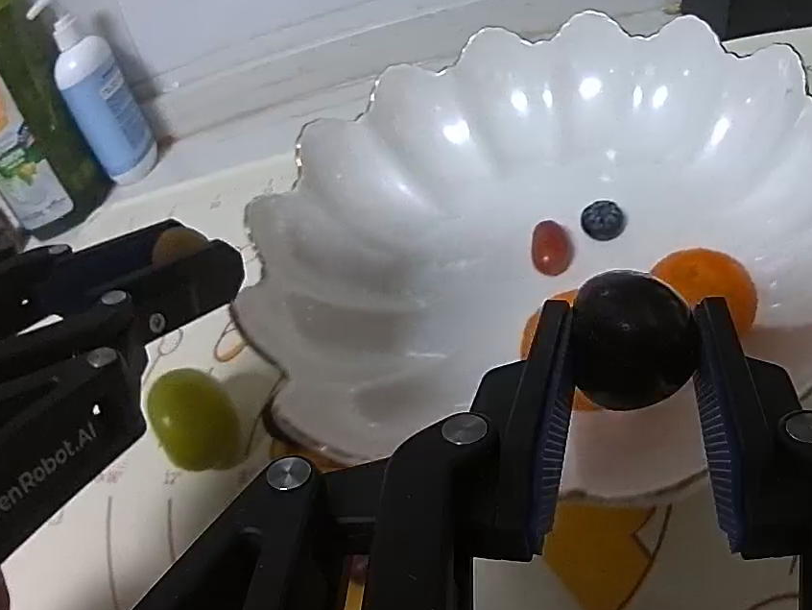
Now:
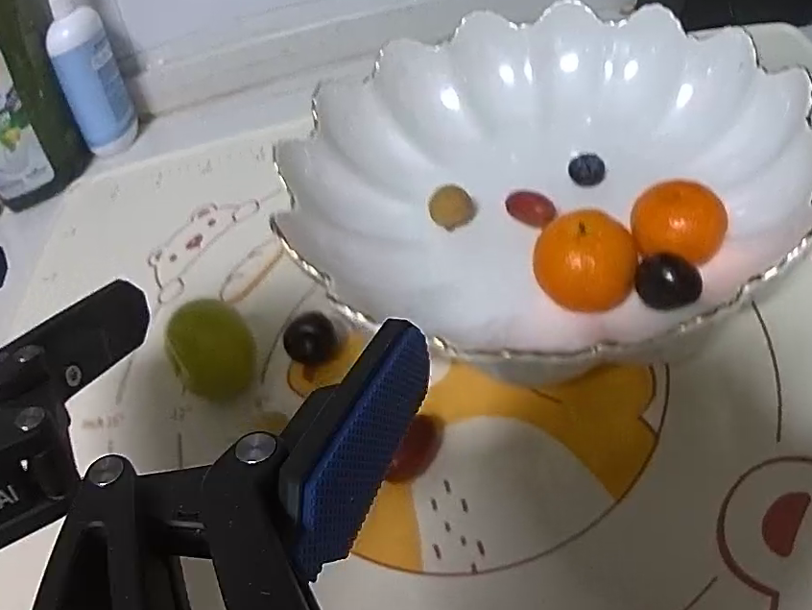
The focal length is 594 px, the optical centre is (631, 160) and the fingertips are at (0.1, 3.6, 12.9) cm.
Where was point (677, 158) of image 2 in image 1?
[710, 205]
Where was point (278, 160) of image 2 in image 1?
[249, 223]
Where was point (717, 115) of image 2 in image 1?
[758, 154]
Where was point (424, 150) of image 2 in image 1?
[425, 193]
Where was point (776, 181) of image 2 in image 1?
out of view
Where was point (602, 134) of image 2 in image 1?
[627, 170]
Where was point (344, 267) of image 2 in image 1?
[314, 348]
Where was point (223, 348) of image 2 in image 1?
[198, 425]
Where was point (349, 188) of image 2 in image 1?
[333, 246]
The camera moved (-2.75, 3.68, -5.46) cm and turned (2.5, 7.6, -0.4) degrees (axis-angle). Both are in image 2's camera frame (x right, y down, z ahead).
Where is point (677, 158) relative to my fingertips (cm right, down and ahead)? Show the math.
Match in image 1: (710, 205)
Lens distortion: small
With the camera's turn undone = (710, 205) rotated by (-2.5, -7.6, 0.4) degrees = (630, 231)
Parallax in y = 231 − 158 = 73 px
Pixels from centre = 231 − 160 = 71 px
Depth = (focal length × move down − pixels from centre × move ahead) ÷ parallax = (594 × 3.68 − 71 × (-5.46)) ÷ 73 = (2185.92 − (-387.66)) ÷ 73 = 2573.58 ÷ 73 = 35.3 cm
Right of the camera = (x − centre x) × depth ÷ focal length = (677 − 631) × 35.3 ÷ 594 = 2.7 cm
Down from the camera = (y − centre y) × depth ÷ focal length = (158 − 160) × 35.3 ÷ 594 = -0.1 cm
Offset = (right, down, depth) − fingertips = (2.7, -0.1, 35.3) − (0.1, 3.6, 12.9) = (2.6, -3.7, 22.4) cm
Between the fingers? no
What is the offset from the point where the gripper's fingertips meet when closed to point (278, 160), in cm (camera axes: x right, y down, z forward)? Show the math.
Match in image 1: (249, 223)
Lens distortion: too large to triangulate
Depth by eye ≈ 25.8 cm
Right of the camera ≈ -17.6 cm
Down from the camera ≈ 0.0 cm
Offset = (right, down, depth) − fingertips = (-17.6, 0.0, 25.8) − (0.1, 3.6, 12.9) = (-17.7, -3.6, 12.9) cm
Between the fingers? no
